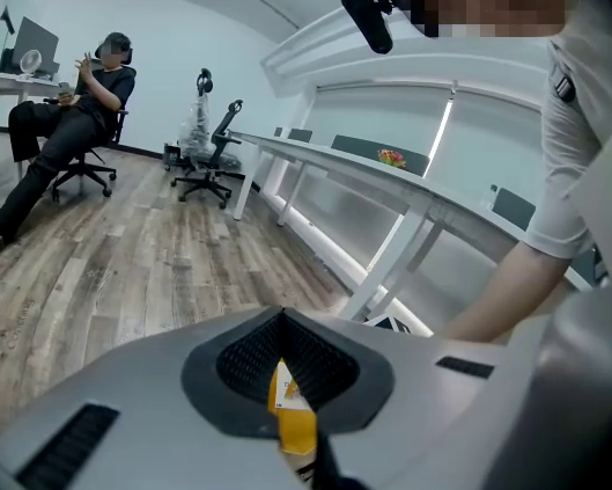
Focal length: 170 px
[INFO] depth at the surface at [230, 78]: 175 centimetres
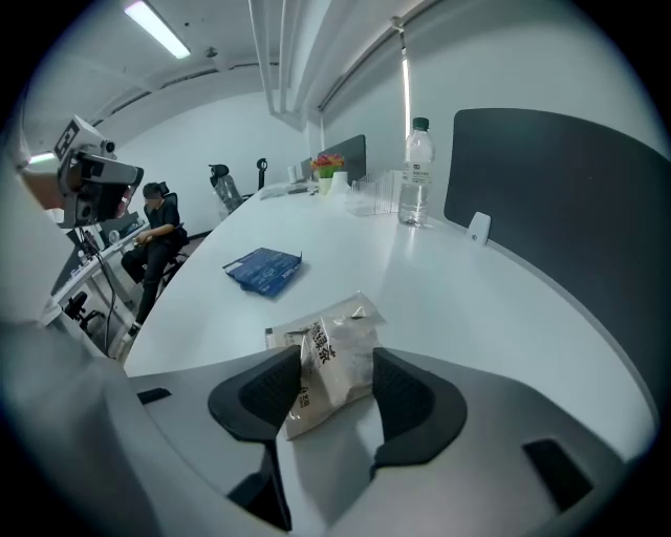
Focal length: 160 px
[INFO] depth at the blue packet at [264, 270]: 19 centimetres
